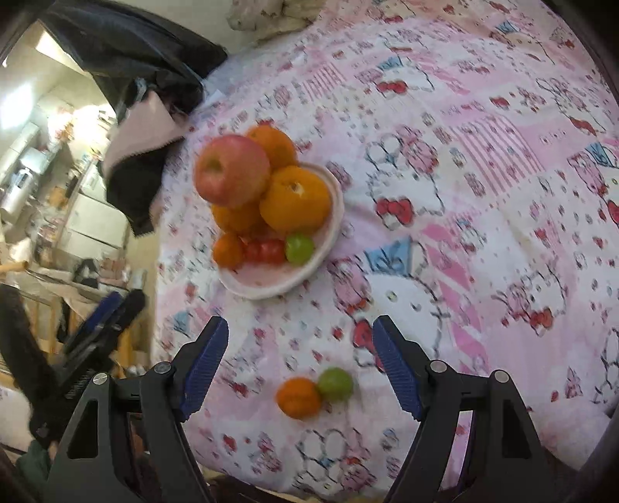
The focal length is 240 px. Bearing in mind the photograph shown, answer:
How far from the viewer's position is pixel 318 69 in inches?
15.60

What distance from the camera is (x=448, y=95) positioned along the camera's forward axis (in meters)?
0.220

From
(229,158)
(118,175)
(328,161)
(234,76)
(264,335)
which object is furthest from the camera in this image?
(234,76)

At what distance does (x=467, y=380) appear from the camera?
0.064 meters

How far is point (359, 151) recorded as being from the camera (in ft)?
0.943

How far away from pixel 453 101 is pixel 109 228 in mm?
2915

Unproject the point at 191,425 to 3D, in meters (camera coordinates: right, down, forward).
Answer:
(-0.166, 0.258, 0.270)

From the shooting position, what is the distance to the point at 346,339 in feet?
0.730

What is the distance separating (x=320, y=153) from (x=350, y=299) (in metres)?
0.210

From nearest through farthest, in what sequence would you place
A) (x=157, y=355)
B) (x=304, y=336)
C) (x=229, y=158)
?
(x=229, y=158), (x=304, y=336), (x=157, y=355)

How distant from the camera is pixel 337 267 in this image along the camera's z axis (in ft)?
0.823

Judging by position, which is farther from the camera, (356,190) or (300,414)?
(356,190)

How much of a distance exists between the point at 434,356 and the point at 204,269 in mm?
340

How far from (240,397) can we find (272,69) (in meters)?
0.782

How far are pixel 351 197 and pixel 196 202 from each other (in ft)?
1.091

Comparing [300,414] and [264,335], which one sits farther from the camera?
[264,335]

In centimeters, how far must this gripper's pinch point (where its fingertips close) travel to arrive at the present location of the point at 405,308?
11.8

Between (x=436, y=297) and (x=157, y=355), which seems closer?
(x=436, y=297)

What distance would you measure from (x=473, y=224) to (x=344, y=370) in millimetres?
186

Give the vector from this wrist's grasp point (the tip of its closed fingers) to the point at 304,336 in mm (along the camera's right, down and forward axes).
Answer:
(4, 49, 118)

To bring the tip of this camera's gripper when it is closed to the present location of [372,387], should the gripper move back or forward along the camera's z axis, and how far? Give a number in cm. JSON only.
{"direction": "forward", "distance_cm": 5.8}

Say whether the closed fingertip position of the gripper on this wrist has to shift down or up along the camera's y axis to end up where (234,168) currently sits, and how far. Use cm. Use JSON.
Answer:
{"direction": "up", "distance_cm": 12.0}

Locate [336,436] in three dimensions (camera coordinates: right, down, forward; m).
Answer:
(0.036, 0.174, 0.181)

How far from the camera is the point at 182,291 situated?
37.8cm

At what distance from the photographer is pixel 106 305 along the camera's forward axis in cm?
18.9

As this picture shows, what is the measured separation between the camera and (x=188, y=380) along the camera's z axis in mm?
71

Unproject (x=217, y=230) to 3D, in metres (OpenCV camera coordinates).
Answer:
(-0.139, -0.044, 0.383)
